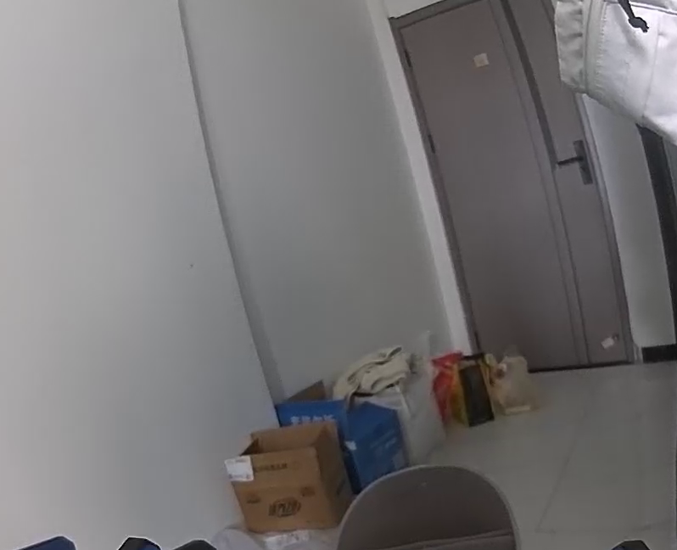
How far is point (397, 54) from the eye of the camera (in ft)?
8.592

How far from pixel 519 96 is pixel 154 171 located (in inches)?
70.27

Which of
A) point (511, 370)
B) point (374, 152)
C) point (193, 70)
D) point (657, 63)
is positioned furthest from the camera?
point (374, 152)

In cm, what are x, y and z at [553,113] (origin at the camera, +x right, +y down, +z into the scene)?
(98.3, -81.2, 226.9)

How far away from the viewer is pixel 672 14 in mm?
314

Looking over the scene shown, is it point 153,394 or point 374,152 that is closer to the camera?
point 153,394

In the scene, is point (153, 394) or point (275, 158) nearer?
point (153, 394)

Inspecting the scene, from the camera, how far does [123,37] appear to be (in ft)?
4.268

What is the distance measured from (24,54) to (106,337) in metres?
0.751

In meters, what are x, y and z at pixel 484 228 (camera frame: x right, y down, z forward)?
(0.723, -0.248, 2.559)

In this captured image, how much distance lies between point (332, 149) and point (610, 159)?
49.27 inches

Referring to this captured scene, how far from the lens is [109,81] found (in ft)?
4.109

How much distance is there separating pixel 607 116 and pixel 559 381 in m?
1.269

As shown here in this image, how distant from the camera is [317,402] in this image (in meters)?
1.422

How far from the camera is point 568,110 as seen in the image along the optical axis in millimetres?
2226

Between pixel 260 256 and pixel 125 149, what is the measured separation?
553 mm

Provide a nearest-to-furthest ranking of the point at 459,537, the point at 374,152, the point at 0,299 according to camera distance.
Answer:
the point at 459,537 → the point at 0,299 → the point at 374,152

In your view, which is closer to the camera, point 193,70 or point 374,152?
point 193,70

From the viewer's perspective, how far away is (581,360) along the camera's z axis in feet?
7.736

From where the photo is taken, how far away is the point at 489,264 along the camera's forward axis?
257.7 cm

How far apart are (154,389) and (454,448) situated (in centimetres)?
108.6

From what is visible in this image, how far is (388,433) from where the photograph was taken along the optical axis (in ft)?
4.839

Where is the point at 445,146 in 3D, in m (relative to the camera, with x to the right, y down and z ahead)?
(0.531, -0.676, 2.608)
